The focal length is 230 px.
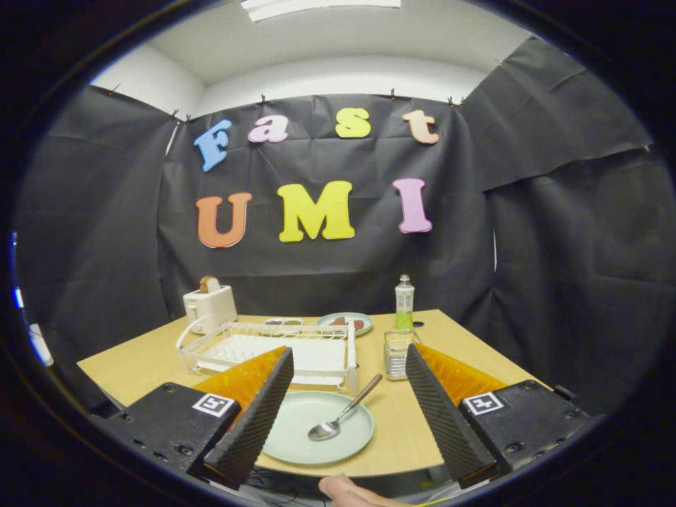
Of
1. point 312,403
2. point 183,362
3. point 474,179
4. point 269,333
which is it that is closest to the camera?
point 312,403

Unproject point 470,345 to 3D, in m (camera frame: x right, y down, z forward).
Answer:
(0.360, 0.288, 0.493)

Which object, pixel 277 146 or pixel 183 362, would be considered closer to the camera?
pixel 183 362

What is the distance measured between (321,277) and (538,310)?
38.96 inches

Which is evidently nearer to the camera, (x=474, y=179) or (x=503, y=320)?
(x=503, y=320)

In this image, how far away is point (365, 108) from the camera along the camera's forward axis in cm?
102.2

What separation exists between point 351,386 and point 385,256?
73.1 cm

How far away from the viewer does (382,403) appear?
31.9 centimetres

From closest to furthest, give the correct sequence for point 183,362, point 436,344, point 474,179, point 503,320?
point 183,362 → point 436,344 → point 503,320 → point 474,179

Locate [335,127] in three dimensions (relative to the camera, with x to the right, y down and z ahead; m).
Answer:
(-0.024, -0.766, 1.020)

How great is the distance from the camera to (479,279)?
0.96 meters

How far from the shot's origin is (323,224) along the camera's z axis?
1.03 m

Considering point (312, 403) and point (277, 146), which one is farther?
point (277, 146)

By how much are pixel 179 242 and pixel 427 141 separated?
1444 millimetres

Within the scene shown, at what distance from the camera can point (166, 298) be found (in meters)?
0.93

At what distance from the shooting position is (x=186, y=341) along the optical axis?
1.846 feet

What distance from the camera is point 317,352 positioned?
546 mm

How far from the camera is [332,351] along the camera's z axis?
54.8 cm

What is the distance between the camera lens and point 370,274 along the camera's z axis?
1011 mm

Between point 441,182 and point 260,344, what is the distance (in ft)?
3.62

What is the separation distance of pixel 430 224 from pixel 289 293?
2.477ft

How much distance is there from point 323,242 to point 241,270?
41.9 cm

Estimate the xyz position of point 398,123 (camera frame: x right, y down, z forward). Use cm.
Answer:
(32.3, -83.0, 102.3)
